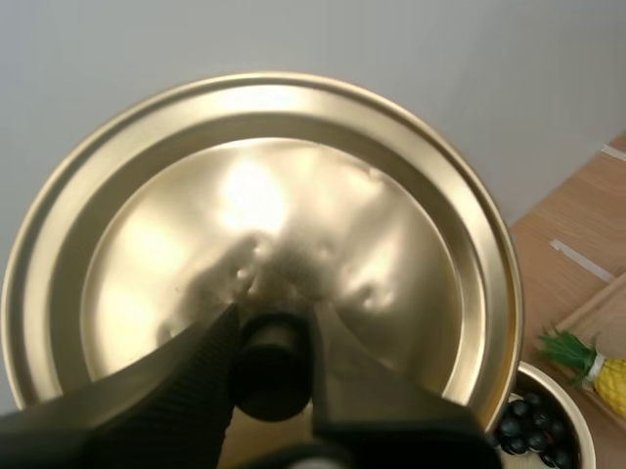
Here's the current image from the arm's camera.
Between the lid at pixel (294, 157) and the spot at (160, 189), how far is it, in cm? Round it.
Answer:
My estimate is 5 cm.
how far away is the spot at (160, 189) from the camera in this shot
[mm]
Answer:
Approximately 133 mm.
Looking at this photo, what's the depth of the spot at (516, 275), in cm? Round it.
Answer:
Roughly 13 cm.
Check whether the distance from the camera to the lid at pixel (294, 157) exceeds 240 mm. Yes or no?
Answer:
no
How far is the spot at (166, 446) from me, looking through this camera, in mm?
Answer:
74 mm from the camera.
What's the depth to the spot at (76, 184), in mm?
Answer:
It's roughly 123 mm from the lens.
